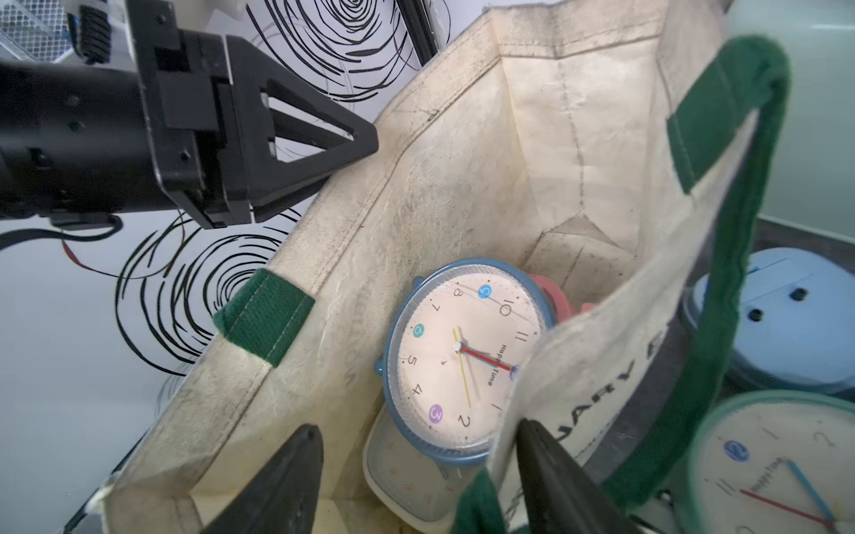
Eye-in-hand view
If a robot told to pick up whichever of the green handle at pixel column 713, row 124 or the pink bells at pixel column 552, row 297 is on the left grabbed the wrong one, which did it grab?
The green handle.
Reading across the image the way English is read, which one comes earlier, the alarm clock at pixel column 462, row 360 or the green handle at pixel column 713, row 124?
The alarm clock.
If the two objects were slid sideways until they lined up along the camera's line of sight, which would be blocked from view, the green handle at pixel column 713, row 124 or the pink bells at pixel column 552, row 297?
The pink bells.
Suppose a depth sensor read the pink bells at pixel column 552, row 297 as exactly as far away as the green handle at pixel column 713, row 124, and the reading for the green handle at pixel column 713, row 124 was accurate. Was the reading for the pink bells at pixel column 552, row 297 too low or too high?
Too low.
